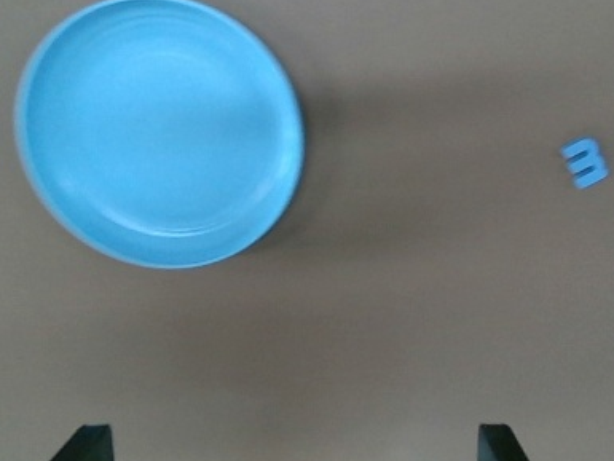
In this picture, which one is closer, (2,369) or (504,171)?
(504,171)

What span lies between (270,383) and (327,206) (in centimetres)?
17.1

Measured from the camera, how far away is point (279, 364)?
0.537 m

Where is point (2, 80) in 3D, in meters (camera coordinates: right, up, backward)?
(-0.219, 0.108, -0.450)

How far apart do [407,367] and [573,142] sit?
0.231 meters

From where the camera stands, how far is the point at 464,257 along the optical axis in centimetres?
49.3

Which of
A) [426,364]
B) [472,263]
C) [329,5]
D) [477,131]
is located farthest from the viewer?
[426,364]

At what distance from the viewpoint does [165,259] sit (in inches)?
18.70

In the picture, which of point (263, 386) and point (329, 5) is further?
point (263, 386)

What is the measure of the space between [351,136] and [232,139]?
88 mm

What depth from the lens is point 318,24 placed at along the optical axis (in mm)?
428

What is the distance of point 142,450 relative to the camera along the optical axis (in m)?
0.576

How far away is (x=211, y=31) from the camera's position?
423 mm

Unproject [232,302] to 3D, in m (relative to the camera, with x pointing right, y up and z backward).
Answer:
(-0.061, -0.058, -0.514)

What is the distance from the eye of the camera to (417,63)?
43.6 centimetres

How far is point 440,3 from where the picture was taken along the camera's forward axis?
0.420 meters

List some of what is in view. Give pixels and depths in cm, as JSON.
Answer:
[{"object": "blue plate", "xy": [160, 130], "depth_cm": 45.4}]

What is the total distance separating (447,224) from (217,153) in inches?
7.29
